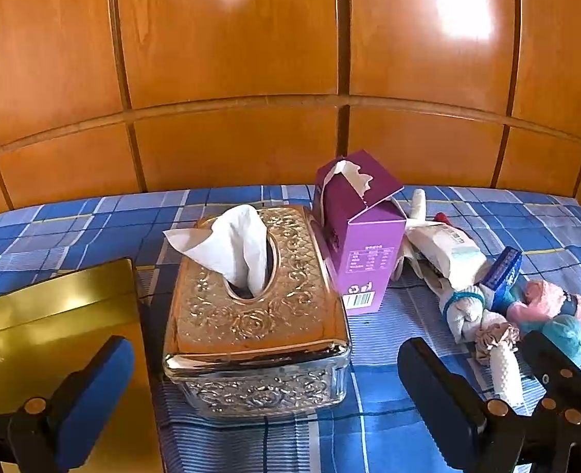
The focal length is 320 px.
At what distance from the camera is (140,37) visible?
0.409 metres

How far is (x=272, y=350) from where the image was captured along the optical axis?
0.564 ft

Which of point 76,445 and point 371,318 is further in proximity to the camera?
point 371,318

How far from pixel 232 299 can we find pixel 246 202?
1.078ft

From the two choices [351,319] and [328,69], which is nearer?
[351,319]

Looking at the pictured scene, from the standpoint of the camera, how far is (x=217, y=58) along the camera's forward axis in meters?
0.452

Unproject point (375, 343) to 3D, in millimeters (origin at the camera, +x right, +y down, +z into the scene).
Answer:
(84, 103, 290)

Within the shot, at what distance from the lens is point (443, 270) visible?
12.26 inches

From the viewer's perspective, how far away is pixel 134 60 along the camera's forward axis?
430 millimetres

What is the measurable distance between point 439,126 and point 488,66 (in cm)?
17.9

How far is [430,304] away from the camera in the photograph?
1.099ft

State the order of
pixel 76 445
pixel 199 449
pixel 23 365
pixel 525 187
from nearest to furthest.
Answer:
pixel 76 445 < pixel 199 449 < pixel 23 365 < pixel 525 187

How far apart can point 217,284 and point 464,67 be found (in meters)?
0.591

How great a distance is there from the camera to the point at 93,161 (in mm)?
523

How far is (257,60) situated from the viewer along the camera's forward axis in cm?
46.1

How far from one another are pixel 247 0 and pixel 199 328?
0.484 m

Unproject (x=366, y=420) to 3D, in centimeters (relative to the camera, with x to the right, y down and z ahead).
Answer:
(6.4, 14.7, 22.0)

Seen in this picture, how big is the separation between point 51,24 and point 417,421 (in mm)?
772

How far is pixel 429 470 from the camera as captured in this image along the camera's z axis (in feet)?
0.583

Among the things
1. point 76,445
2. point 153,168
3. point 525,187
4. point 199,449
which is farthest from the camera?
point 525,187

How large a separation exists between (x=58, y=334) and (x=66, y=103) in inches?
16.96

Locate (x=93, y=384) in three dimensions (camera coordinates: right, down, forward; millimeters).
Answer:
(-58, 44, 74)
